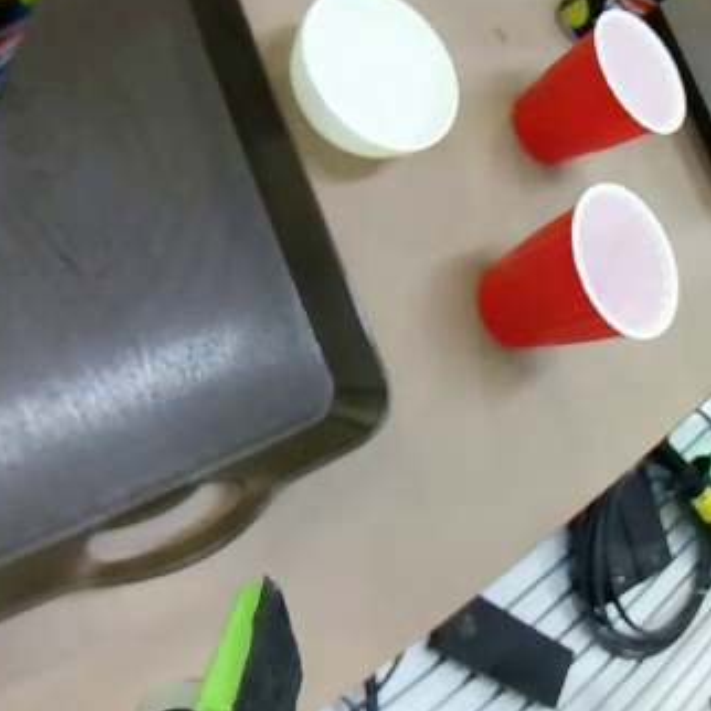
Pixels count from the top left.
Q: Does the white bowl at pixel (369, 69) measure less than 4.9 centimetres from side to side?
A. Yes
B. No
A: B. No
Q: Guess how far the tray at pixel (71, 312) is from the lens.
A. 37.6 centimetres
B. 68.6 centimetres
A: A. 37.6 centimetres
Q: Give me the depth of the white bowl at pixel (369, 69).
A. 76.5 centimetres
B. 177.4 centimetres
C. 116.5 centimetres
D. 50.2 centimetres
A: D. 50.2 centimetres
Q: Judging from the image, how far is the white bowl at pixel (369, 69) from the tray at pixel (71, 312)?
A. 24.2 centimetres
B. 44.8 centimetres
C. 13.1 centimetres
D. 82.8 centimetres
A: A. 24.2 centimetres
